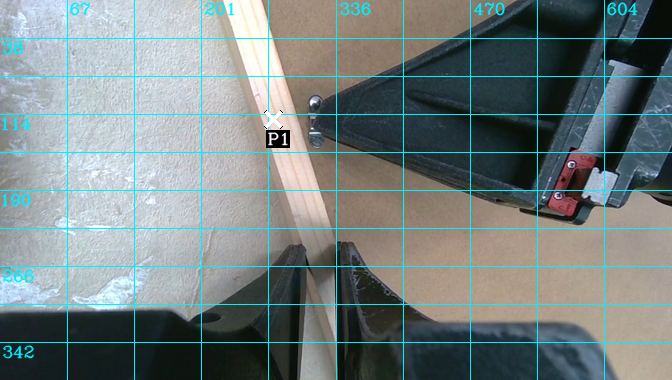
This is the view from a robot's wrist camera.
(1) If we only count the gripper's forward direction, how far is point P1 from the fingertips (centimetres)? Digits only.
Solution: 3.3
